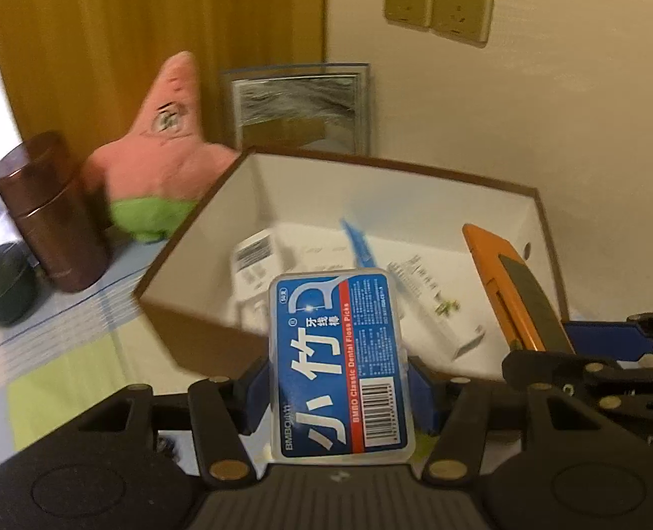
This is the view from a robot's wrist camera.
Who's farther from the camera here, the spot at x=218, y=444 or the spot at x=420, y=108?
Options: the spot at x=218, y=444 | the spot at x=420, y=108
Answer: the spot at x=420, y=108
Where along the depth axis is the spot at x=491, y=22, counting from the camera?
Options: 12.7 in | 3.0 in | 6.2 in | 26.1 in
Answer: 12.7 in
Checking: how far is the spot at x=125, y=248 from my camera right now?
Options: 18.7 in | 157.1 in | 38.0 in | 77.2 in
Answer: 18.7 in
how far away is the spot at x=99, y=340 from the camera in this shot
Options: 14.5 in | 7.6 in
Answer: 14.5 in
What's the as-the-crow-flies distance from the spot at x=125, y=248 to the spot at x=99, y=340?
Options: 6.1 in | 4.0 in
Answer: 6.1 in
Find the distance between the spot at x=610, y=290 and the spot at x=218, y=444.
Options: 10.6 in | 17.5 in
Answer: 17.5 in
